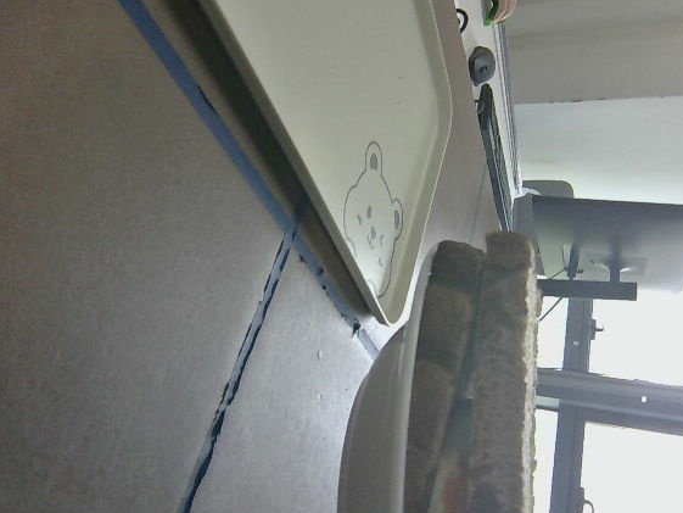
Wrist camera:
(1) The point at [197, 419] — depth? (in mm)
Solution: 215mm
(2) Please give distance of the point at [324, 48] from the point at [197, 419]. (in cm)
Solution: 20.4cm
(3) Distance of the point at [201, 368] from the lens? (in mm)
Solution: 217mm
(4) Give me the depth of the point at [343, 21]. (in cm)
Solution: 33.4cm
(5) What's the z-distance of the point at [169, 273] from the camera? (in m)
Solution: 0.203m
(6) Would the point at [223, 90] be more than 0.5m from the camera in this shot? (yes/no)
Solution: no
